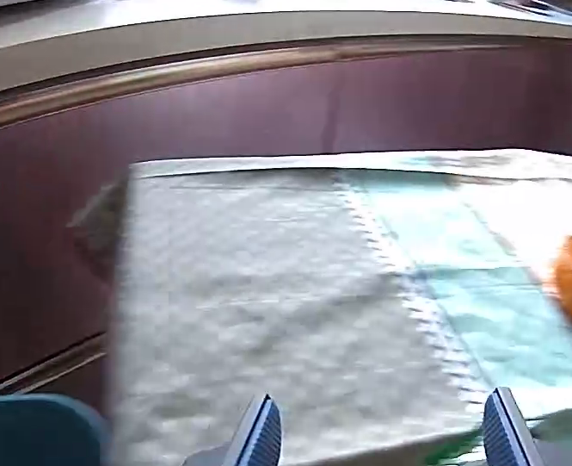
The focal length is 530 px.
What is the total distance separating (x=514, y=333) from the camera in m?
0.272

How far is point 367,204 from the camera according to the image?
1.236 feet

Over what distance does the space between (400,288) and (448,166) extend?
0.189 metres

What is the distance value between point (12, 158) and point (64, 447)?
1.004ft

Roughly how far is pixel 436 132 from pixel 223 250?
766 millimetres

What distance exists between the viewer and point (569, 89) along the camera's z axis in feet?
4.659

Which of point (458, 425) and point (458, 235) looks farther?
point (458, 235)

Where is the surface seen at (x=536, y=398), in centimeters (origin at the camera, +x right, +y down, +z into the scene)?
(11.9, 8.0, 22.6)

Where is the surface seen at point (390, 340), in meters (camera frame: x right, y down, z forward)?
(0.052, 0.054, 0.260)

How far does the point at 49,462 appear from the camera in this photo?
0.281 m

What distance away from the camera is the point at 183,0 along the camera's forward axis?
2.091ft

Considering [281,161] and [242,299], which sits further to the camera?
[281,161]

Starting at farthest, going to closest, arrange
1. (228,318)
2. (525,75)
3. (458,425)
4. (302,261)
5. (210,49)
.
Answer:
(525,75) → (210,49) → (302,261) → (228,318) → (458,425)

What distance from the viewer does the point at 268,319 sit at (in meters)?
0.267

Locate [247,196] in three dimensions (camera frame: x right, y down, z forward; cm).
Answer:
(-2.7, -2.5, 37.3)

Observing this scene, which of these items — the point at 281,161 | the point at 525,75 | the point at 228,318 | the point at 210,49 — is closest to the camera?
the point at 228,318

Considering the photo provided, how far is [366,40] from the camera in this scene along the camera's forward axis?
0.749m

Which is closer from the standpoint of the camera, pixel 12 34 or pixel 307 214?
pixel 307 214

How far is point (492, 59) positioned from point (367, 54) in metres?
0.412

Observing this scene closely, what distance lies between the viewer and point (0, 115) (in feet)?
1.447

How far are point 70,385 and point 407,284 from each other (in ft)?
1.641

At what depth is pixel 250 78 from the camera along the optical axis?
63.4cm

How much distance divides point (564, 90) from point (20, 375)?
155.1 cm
